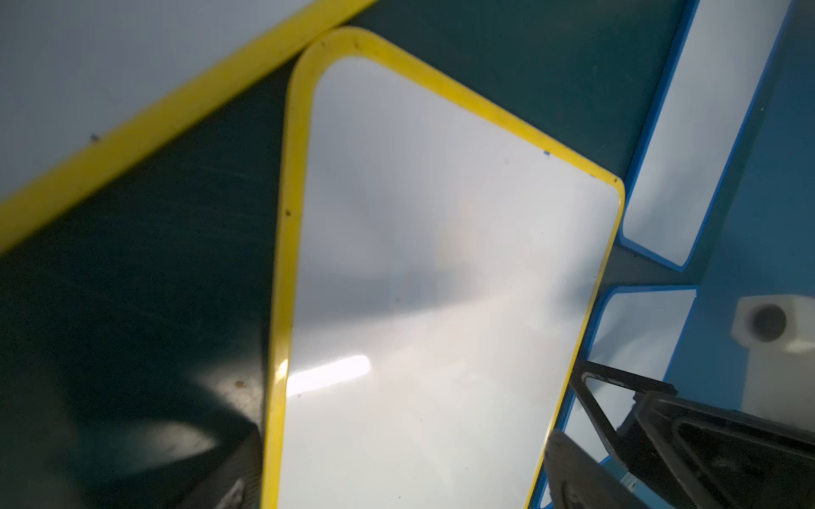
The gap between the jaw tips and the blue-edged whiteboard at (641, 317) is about 287 mm.
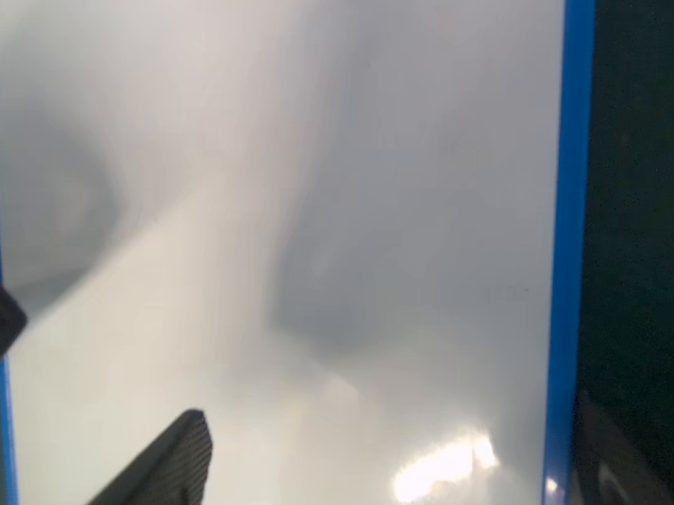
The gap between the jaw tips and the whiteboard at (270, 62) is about 95 mm.
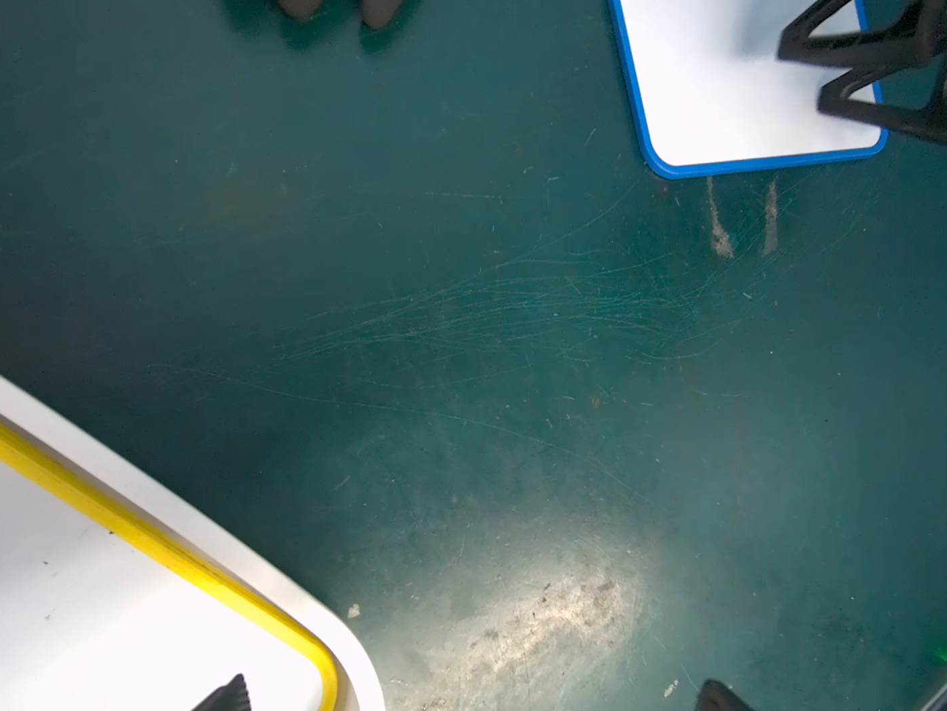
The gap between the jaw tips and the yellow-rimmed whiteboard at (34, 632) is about 197 mm.
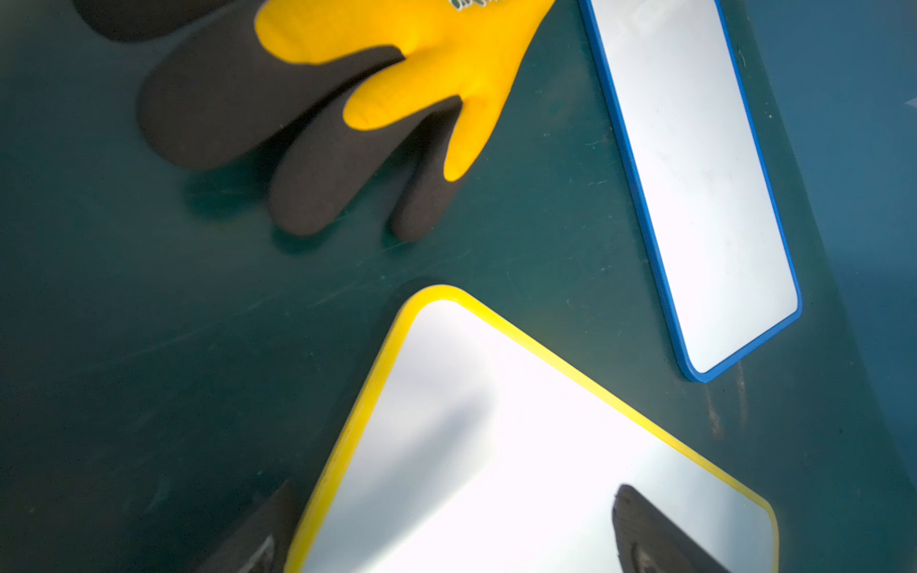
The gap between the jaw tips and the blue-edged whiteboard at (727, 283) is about 246 mm.
